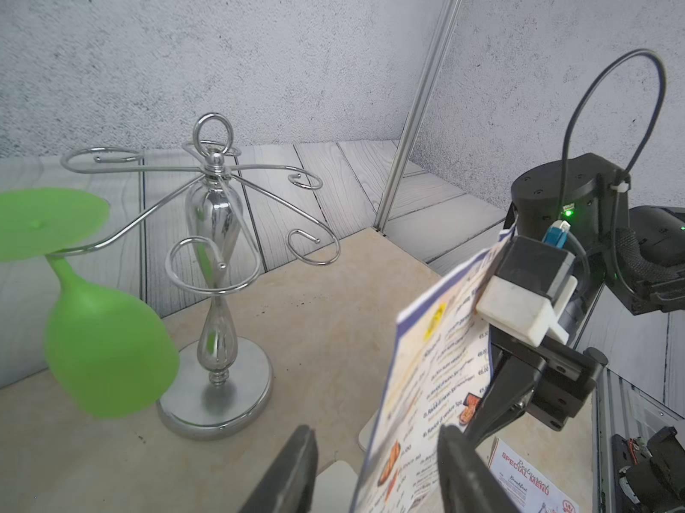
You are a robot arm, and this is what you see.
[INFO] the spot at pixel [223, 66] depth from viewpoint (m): 0.401
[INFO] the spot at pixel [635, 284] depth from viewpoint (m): 0.195
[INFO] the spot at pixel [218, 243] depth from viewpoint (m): 0.277
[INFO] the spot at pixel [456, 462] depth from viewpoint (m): 0.070
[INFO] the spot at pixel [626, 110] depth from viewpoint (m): 0.528
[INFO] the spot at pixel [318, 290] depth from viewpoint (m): 0.631
